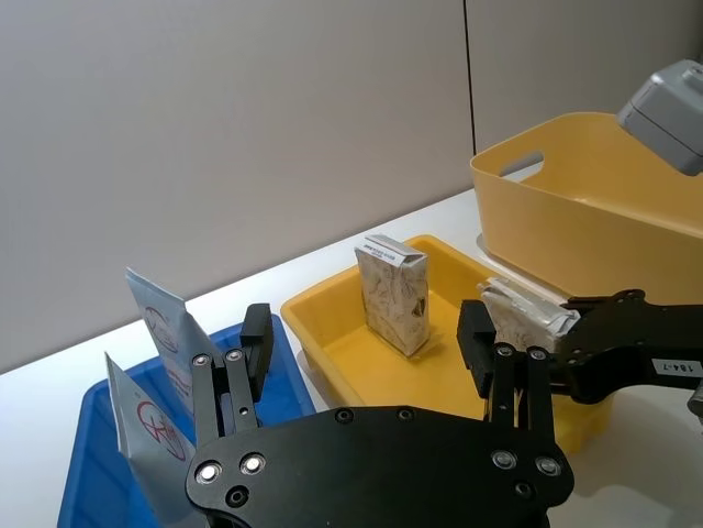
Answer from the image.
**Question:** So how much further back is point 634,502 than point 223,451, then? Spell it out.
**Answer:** eighteen centimetres

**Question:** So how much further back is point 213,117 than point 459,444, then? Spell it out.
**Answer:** thirty-eight centimetres

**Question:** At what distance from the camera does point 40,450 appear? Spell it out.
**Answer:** forty-one centimetres

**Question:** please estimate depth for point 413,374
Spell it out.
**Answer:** forty-one centimetres

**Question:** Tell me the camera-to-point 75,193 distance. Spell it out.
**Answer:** forty-six centimetres

